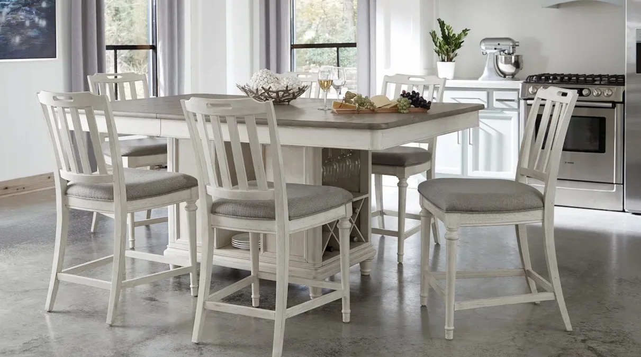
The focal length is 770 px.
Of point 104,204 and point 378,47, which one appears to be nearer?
point 104,204

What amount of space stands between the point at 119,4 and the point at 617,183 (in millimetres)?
4279

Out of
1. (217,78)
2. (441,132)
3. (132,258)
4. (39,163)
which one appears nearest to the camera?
(441,132)

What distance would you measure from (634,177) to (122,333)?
364cm

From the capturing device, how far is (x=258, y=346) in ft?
9.29

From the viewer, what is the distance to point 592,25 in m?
5.81

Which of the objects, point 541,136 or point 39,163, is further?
point 39,163

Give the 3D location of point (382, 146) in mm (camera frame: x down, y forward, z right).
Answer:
(-120, 2920, 237)

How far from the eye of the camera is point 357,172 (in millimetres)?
3764

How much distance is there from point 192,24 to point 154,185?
4047mm

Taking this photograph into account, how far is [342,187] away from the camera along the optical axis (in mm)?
3750

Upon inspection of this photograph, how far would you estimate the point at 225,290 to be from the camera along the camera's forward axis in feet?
9.71

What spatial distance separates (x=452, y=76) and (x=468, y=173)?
77 cm

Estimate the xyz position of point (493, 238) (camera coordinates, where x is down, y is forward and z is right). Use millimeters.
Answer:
(350, 4477, 1004)

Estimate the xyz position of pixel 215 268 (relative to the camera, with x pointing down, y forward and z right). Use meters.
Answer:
(0.46, 3.88, -0.53)

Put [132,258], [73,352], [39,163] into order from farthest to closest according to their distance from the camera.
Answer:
[39,163] > [132,258] > [73,352]

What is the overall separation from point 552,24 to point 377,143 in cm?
362

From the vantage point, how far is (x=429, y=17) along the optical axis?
621 cm

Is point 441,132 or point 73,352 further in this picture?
point 441,132

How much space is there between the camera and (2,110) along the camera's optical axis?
18.3 ft

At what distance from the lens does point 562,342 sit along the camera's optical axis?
2.84 m

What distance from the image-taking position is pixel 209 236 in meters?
2.84

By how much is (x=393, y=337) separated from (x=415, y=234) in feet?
5.55
